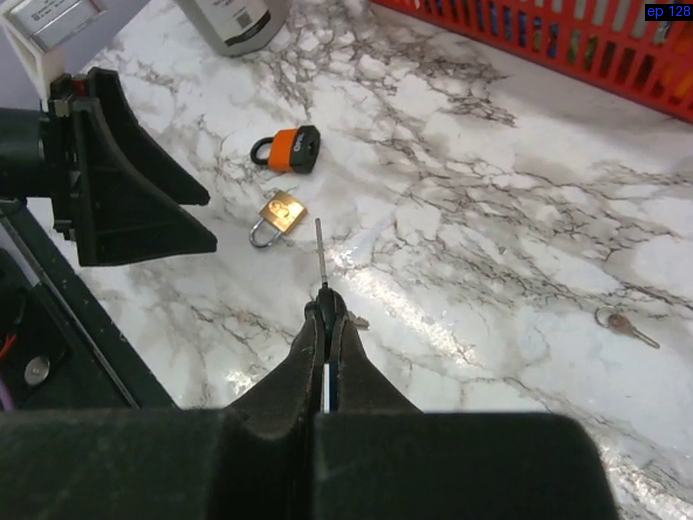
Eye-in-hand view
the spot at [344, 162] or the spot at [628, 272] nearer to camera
the spot at [628, 272]
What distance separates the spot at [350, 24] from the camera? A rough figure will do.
513 millimetres
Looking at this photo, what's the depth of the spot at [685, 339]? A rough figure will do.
300 millimetres
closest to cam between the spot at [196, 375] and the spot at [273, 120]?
the spot at [196, 375]
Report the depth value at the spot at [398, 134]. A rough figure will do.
436 millimetres
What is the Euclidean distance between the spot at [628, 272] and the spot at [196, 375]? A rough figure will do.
356 millimetres
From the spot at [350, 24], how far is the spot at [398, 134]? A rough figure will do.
168 millimetres
